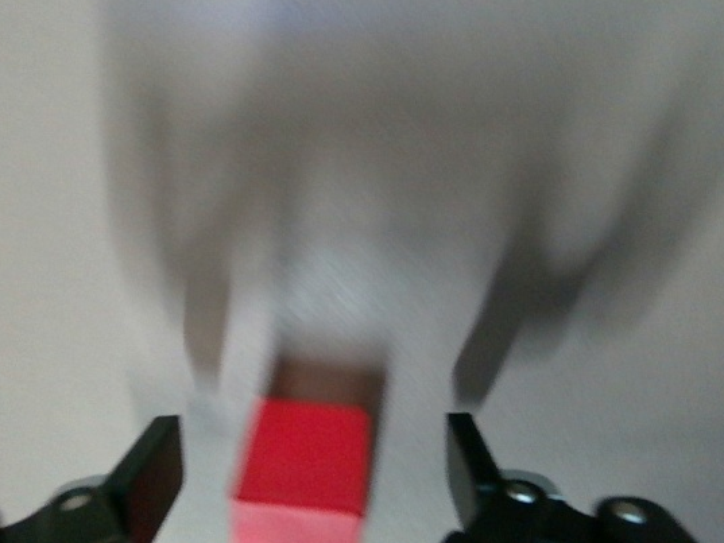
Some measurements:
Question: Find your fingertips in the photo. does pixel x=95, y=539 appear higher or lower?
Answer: Lower

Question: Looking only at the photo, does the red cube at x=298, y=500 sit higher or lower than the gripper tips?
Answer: Lower

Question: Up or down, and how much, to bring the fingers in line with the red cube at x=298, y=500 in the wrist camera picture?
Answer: Down 0.002 m

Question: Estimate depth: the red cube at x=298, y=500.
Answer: 0.130 m

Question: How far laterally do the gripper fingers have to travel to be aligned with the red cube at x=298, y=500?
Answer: Left 0.002 m

